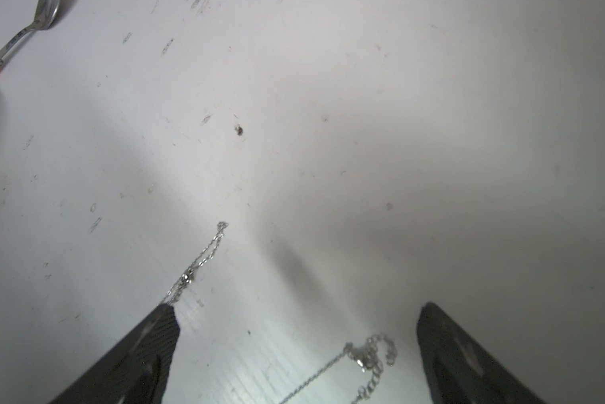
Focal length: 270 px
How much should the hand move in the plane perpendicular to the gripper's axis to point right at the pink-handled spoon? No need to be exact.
left by 21 cm, up by 9 cm
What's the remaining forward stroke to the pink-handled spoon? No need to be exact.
19 cm
